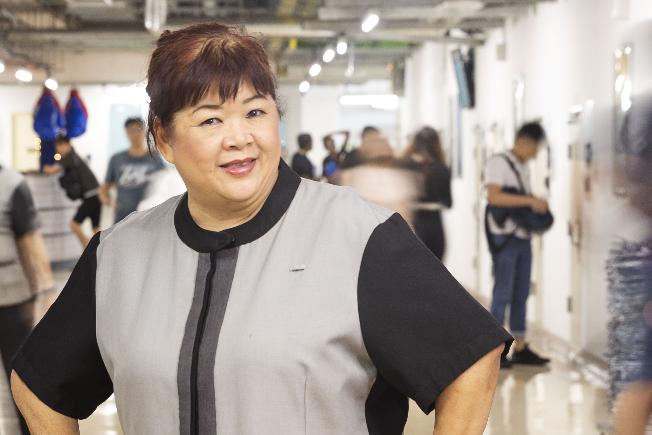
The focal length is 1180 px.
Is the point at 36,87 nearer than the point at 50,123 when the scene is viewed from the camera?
No

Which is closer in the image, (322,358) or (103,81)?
(322,358)

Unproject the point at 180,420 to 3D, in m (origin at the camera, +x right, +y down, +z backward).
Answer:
(-0.21, 0.29, -1.66)

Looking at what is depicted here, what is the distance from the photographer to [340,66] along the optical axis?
22165 millimetres

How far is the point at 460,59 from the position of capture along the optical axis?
1558 cm

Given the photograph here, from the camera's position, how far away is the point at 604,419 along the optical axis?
6.87 m

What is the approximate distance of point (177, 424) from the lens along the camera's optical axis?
1663 mm

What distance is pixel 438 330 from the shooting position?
65.2 inches

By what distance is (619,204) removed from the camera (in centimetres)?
347

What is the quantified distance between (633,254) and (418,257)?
225cm

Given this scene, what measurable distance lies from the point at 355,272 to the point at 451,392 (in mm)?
219

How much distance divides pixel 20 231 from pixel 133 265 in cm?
385

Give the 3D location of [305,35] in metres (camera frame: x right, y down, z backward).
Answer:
(-0.26, -2.29, -15.07)

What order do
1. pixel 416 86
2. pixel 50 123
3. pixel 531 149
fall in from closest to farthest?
1. pixel 531 149
2. pixel 50 123
3. pixel 416 86

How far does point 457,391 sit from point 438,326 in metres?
0.10

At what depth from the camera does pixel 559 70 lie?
11.2 metres

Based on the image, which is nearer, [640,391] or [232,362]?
[232,362]

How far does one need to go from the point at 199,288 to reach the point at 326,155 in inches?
706

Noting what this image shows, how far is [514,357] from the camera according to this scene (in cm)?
908

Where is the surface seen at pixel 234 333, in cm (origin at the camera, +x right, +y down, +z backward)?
(-13, 16, -164)

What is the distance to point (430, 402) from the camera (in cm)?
169

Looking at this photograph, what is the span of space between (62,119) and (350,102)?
1054cm

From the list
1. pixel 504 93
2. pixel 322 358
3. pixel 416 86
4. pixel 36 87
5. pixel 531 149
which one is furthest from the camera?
pixel 36 87
